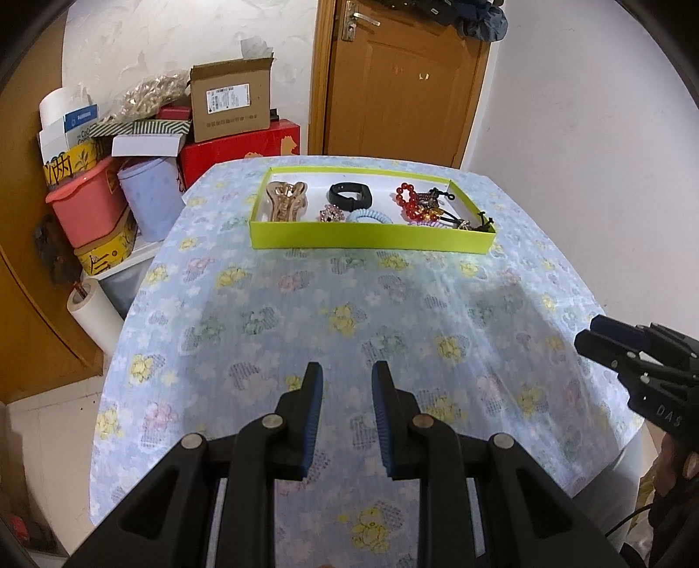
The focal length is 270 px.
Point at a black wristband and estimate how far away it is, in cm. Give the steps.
Pixel: (348, 204)
Endpoints: (328, 198), (371, 195)
Apparent span = √((371 − 328)² + (198 − 195)²) = 43 px
True span ≈ 5.5 cm
Distance = focal length × true span / apparent span = 270 × 5.5 / 43 = 34.5 cm
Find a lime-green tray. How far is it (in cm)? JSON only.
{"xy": [265, 233], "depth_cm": 25.1}
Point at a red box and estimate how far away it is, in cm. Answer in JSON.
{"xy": [280, 139], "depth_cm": 74.0}
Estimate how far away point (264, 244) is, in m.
0.261
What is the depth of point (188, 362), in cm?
17.4
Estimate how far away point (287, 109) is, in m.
0.799
